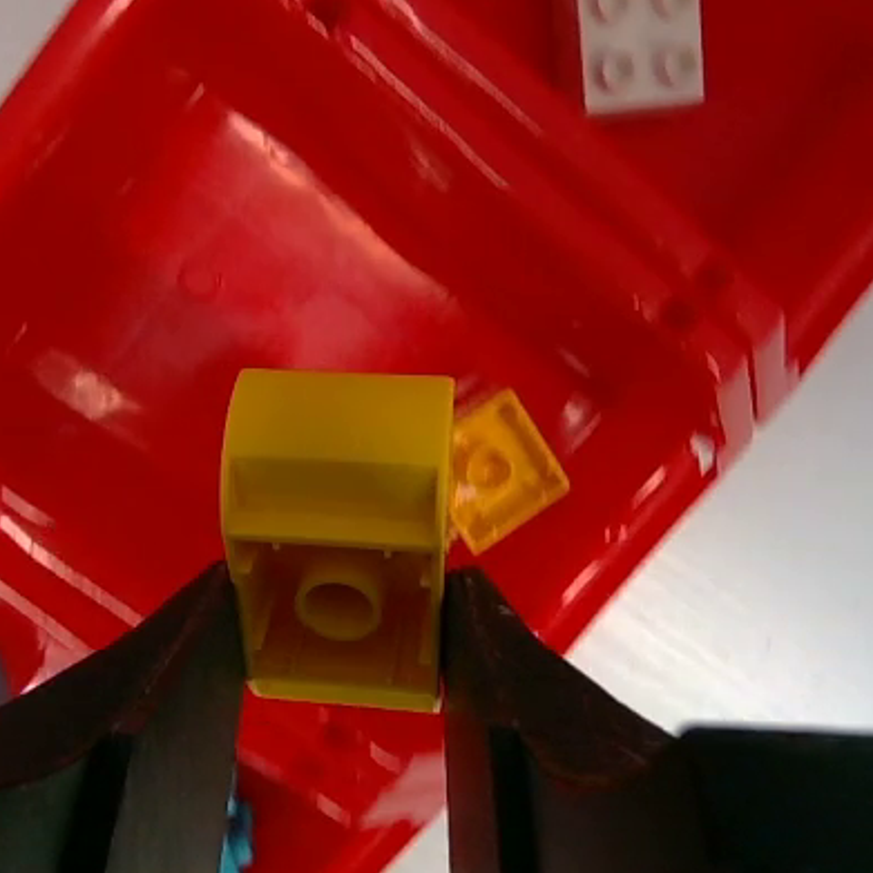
Q1. Sweeping across the picture rightward, which of the orange-yellow brick @ (501, 472) or the pale brick @ (639, 25) gets touched last?
A) the pale brick
B) the orange-yellow brick
A1. A)

Q2. If this photo were mirrored horizontally, would the yellow lego @ (333, 534) appear to the left or right of the orange-yellow brick @ (501, 472)?
A) right
B) left
A2. A)

Q3. Does hugging the right side of the frame give more or less clearance from the pale brick @ (639, 25) than hugging the left side?
A) less
B) more
A3. A)

Q4. Scrolling through this picture from its lower end, which of the pale brick @ (639, 25) or the orange-yellow brick @ (501, 472) do you come across first?
A) the pale brick
B) the orange-yellow brick
A4. B)

